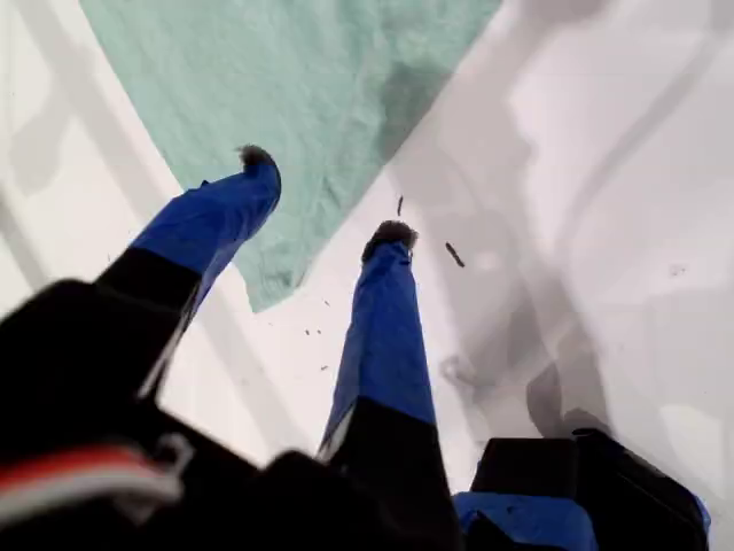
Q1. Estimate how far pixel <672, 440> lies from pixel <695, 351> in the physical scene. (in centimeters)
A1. 4.8

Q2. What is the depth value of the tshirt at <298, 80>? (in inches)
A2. 12.3

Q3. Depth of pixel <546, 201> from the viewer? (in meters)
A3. 0.274

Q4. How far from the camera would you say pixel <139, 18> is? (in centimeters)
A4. 34.1

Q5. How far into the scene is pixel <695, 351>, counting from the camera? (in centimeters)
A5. 26.3

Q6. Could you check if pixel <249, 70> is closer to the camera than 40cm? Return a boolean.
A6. true

